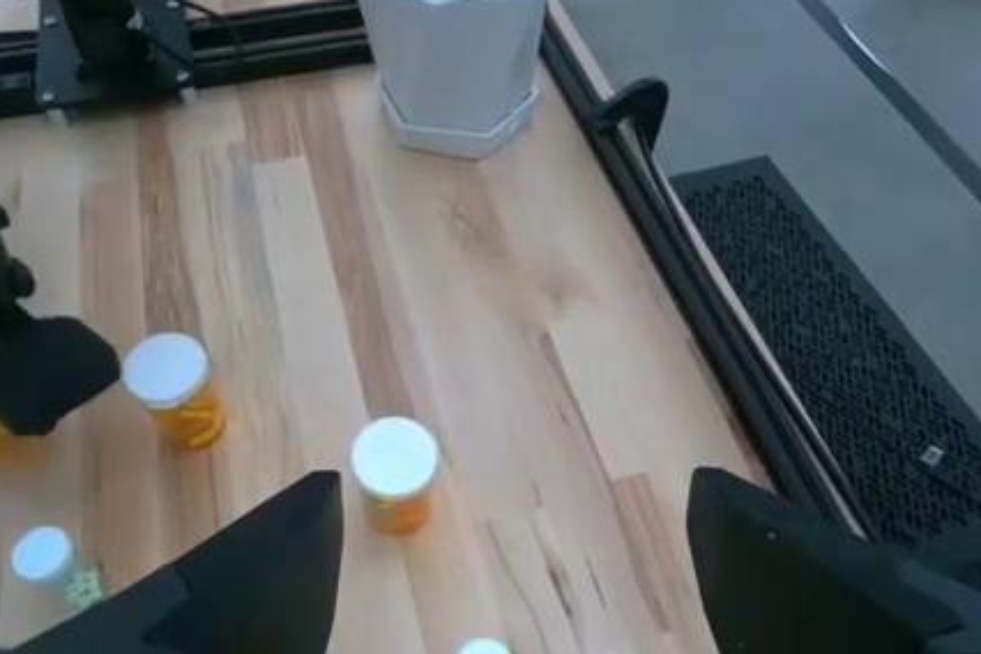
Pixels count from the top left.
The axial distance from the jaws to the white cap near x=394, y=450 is 25.3 cm.
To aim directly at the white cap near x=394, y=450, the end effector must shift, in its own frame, down.
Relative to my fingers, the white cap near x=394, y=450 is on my left.
